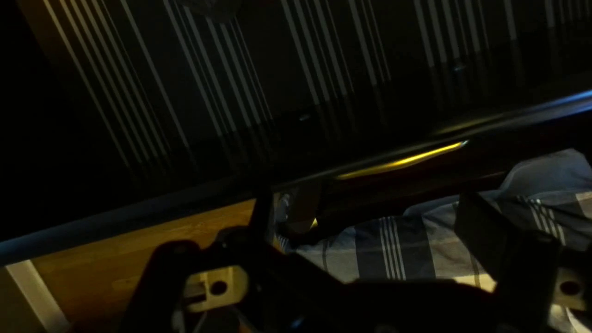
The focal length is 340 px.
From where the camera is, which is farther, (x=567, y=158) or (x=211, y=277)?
(x=567, y=158)

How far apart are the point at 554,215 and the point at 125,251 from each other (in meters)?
1.71

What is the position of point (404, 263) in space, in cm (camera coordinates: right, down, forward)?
(22.6, 20.3, 71.9)

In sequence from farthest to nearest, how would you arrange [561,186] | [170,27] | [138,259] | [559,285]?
[138,259]
[561,186]
[170,27]
[559,285]

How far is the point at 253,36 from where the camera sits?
0.879 ft

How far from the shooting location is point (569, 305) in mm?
115

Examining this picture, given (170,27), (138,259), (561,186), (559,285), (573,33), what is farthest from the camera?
(138,259)

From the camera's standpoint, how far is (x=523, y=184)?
0.73m

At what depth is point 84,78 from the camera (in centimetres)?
30.3

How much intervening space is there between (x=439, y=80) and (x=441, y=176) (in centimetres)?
69.9

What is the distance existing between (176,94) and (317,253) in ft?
1.94

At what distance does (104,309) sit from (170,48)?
6.482 feet

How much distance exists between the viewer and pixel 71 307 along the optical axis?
185.1 centimetres

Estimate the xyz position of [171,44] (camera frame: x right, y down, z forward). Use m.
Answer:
(-0.105, -0.102, 0.281)

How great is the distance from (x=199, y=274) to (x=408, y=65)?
21.8cm

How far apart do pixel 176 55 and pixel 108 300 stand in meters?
1.92

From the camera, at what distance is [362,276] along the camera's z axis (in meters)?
0.75

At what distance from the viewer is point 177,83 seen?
29.0cm

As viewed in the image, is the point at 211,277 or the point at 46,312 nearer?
the point at 211,277

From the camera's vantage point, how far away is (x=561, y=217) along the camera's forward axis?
66.0 centimetres

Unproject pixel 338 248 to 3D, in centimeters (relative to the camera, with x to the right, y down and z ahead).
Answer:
(9.2, 18.6, 78.3)

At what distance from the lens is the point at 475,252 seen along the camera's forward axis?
141 mm
